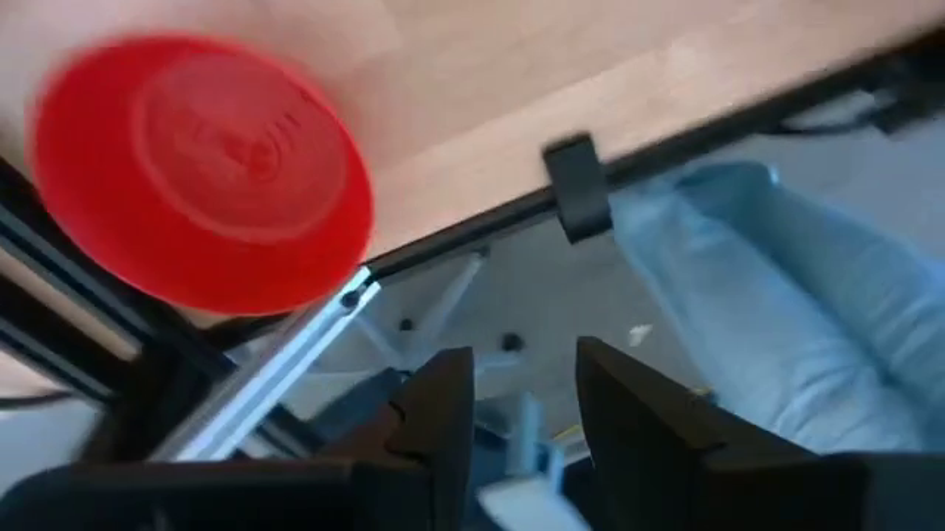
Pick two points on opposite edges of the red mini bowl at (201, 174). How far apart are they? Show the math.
True size ≈ 12.5 cm
Opposite edges: (175, 303), (229, 45)
Apparent size = √((229 - 175)² + (303 - 45)²) = 264 px
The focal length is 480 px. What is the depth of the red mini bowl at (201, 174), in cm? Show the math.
Depth = focal length × true size / apparent size = 480 × 12.5 / 264 = 22.7 cm
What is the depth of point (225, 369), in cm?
29.2
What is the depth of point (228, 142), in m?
0.224
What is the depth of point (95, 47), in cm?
19.0
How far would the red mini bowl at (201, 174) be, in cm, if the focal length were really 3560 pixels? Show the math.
Depth = focal length × true size / apparent size = 3560 × 12.5 / 264 = 168.6 cm
